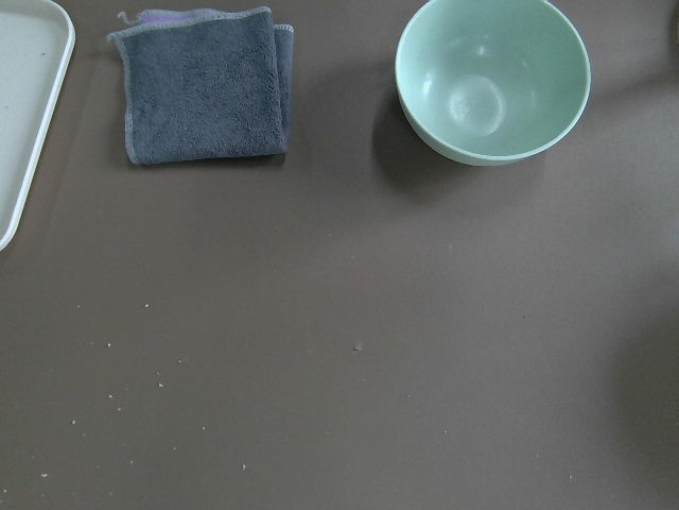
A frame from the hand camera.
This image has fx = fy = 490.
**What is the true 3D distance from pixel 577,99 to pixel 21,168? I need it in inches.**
16.4 inches

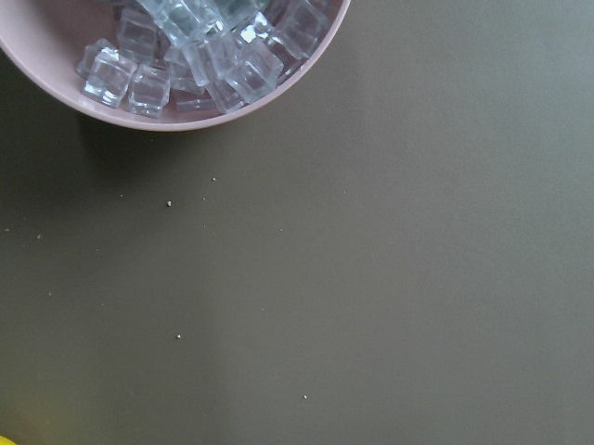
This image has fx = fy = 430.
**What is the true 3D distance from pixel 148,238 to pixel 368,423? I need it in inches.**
8.6 inches

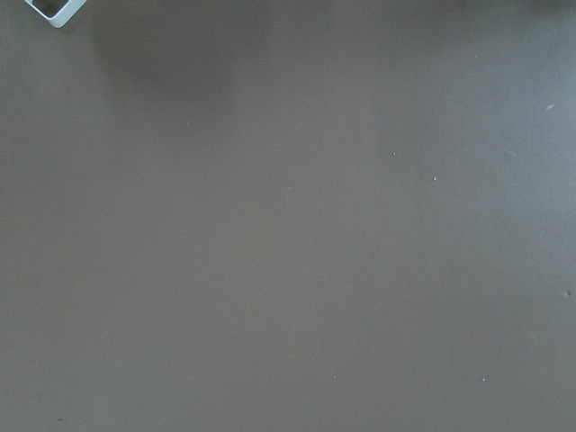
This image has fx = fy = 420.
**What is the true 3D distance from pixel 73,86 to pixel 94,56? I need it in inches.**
1.2 inches

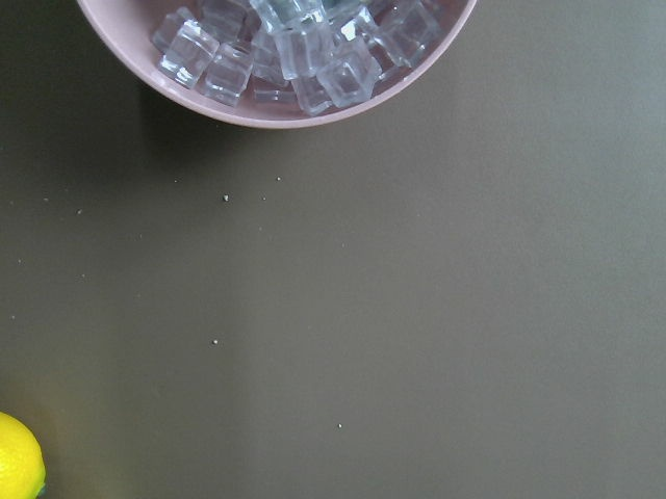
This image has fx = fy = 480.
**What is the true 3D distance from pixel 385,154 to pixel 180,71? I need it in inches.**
5.4 inches

